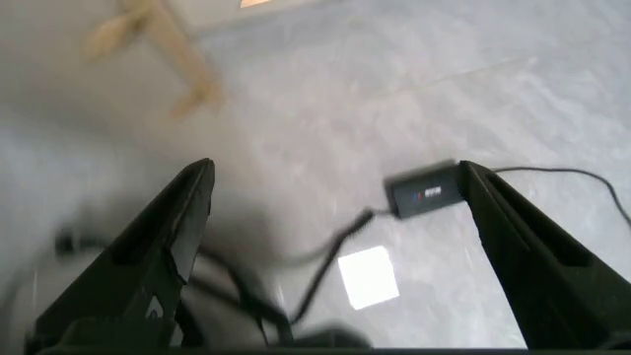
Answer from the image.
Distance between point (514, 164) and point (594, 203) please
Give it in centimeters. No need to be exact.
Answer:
22 cm
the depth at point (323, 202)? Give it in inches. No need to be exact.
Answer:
32 in
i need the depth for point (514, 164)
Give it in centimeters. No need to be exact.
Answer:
81 cm
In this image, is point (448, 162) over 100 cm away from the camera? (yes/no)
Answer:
no
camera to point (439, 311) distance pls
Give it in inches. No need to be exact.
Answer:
32 in
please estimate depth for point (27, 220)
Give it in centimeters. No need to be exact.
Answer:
77 cm
